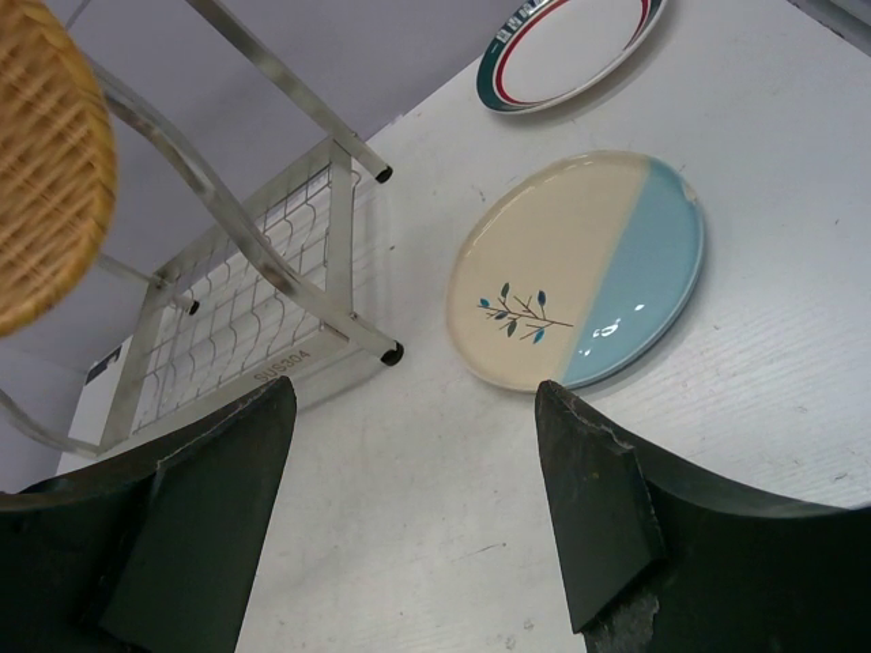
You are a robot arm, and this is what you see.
Question: In a selfie-style mirrored version of this photo, is the round cream-and-blue plate seen at (579, 268) on the right side?
Answer: no

Question: Assuming grippers parked at each side edge of the image and the closer one picks things up, will the left gripper pick up the woven plate seen at (59, 182)?
Answer: yes

